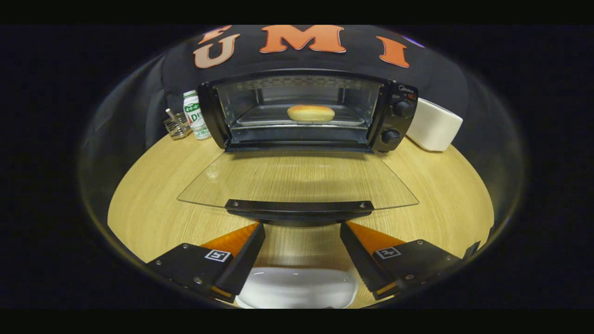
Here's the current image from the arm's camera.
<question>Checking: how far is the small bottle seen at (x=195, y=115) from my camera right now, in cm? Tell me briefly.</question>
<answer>The camera is separated from the small bottle seen at (x=195, y=115) by 31.9 cm.</answer>
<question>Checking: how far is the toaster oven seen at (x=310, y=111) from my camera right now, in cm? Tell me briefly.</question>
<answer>The camera is separated from the toaster oven seen at (x=310, y=111) by 22.4 cm.</answer>
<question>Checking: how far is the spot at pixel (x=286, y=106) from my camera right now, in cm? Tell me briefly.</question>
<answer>The camera is separated from the spot at pixel (x=286, y=106) by 35.7 cm.</answer>
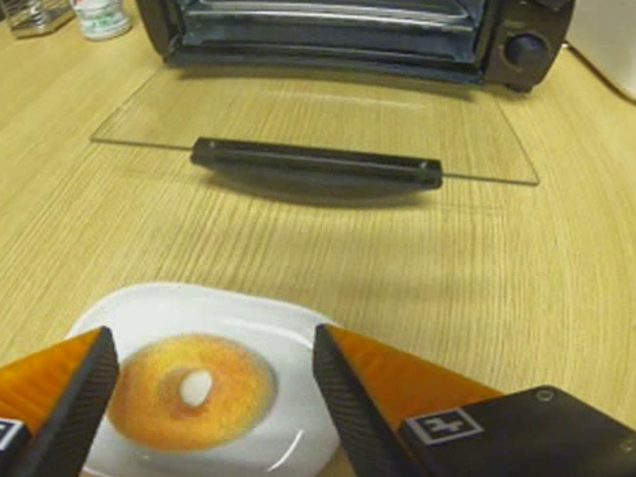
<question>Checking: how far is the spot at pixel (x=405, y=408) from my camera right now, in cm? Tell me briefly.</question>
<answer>The camera is separated from the spot at pixel (x=405, y=408) by 10.3 cm.</answer>
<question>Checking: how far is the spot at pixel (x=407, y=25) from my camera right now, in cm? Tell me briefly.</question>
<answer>The camera is separated from the spot at pixel (x=407, y=25) by 32.6 cm.</answer>
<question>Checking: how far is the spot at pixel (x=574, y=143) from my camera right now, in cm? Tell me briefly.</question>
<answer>The camera is separated from the spot at pixel (x=574, y=143) by 33.7 cm.</answer>
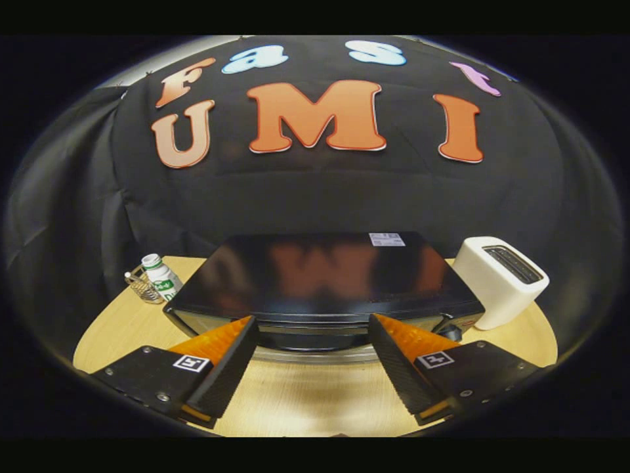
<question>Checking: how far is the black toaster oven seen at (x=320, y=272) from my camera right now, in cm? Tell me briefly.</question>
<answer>The camera is separated from the black toaster oven seen at (x=320, y=272) by 27.2 cm.</answer>
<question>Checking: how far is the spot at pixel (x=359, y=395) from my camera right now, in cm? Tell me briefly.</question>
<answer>The camera is separated from the spot at pixel (x=359, y=395) by 23.4 cm.</answer>
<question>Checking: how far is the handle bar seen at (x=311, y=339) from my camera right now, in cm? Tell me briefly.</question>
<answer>The camera is separated from the handle bar seen at (x=311, y=339) by 20.1 cm.</answer>
